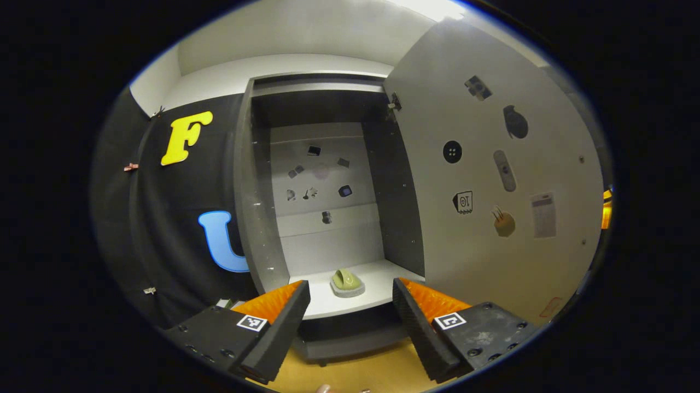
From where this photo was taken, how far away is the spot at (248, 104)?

That's 0.297 m.

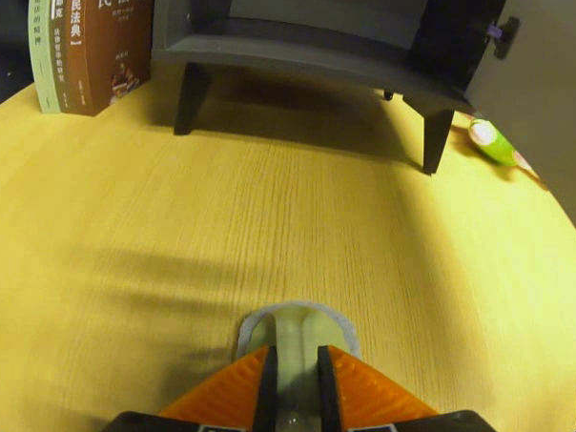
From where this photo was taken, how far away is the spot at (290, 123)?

That's 0.407 m.

